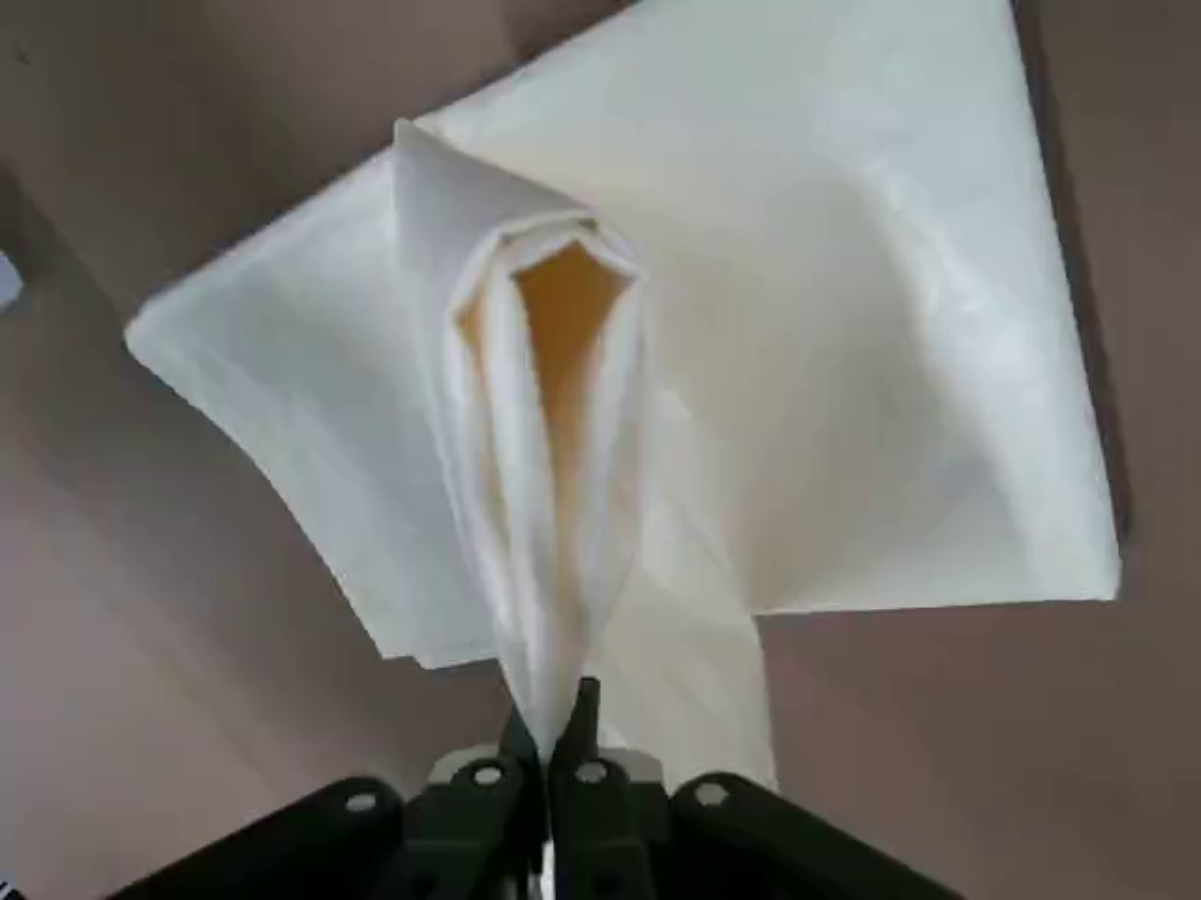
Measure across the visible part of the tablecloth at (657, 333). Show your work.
Real size ~ 24.7 cm
Opposite edges: (512, 75), (814, 613)
Apparent size = sqrt((814 - 512)**2 + (613 - 75)**2) = 617 px
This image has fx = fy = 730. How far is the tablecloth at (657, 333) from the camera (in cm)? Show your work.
Depth = focal length * real size / apparent size = 730 * 24.7 / 617 = 29.2 cm
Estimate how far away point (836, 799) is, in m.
0.39
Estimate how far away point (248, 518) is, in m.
0.42
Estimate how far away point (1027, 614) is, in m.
0.30
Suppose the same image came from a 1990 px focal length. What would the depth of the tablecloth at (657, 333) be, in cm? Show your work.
Depth = focal length * real size / apparent size = 1990 * 24.7 / 617 = 79.7 cm
